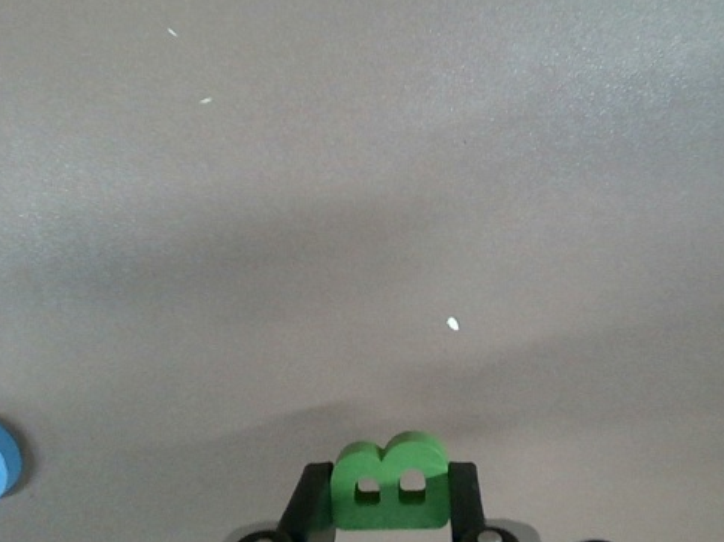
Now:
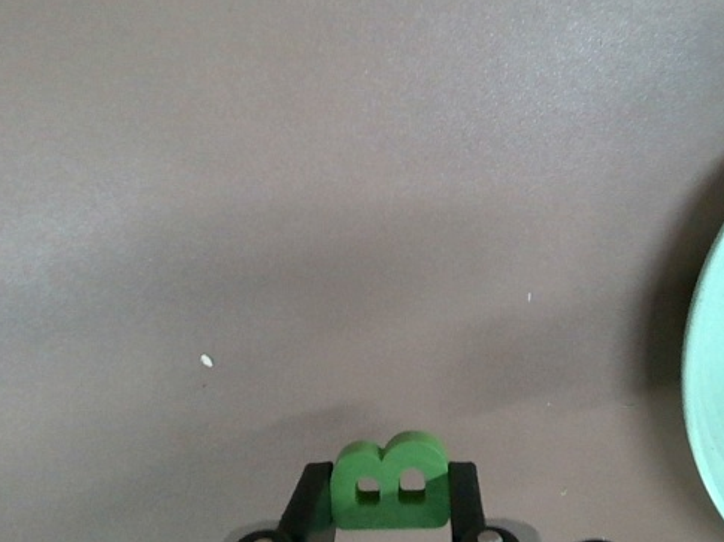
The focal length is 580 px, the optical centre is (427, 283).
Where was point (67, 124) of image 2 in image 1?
[349, 14]
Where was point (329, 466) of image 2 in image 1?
on the gripper
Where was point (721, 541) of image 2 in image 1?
out of view
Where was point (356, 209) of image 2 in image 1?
[651, 99]
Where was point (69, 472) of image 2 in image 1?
[335, 403]
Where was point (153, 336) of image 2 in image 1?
[431, 248]
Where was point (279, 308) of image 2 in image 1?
[567, 210]
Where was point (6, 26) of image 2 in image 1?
out of view
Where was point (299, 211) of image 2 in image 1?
[593, 103]
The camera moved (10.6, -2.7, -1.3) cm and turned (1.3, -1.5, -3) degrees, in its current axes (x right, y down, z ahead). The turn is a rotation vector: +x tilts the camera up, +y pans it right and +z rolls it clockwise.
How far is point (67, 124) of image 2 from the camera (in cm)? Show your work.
Same point in image 1: (349, 14)
Lens distortion: small
Corrected for the turn = (349, 14) rotated by (-1.3, 1.5, 3) degrees = (379, 27)
Shift in x = 379 − 67 = 312 px
Pixels from centre = 379 − 427 = -48 px
Depth = (focal length × move right − pixels from centre × move ahead) / shift = (580 × 10.6 − (-48) × (-1.3)) / 312 = (6148 − 62.4) / 312 = 6085.6 / 312 = 19.5 cm
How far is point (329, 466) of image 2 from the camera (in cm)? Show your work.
Same point in image 1: it moves with the camera, so can't triangulate
Estimated depth ≈ 15.3 cm
